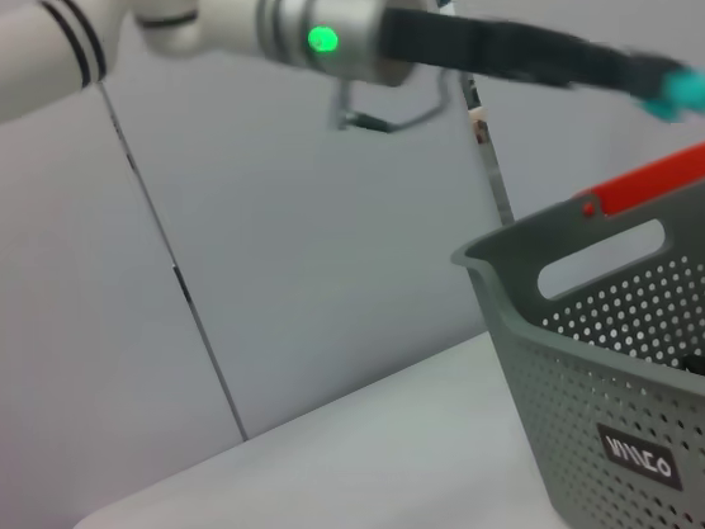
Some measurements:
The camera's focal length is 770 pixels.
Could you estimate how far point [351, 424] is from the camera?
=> 80.6 cm.
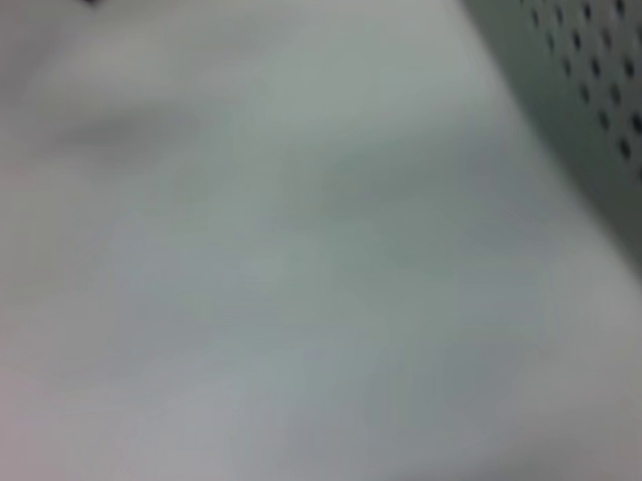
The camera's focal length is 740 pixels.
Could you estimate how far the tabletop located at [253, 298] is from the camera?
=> 23.3 cm.
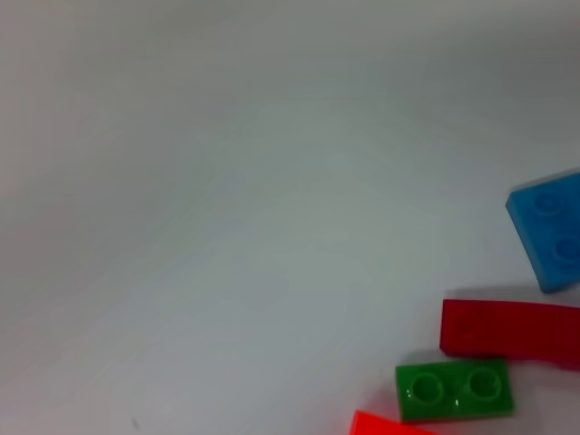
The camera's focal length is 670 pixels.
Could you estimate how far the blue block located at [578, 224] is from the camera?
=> 20.6 cm.
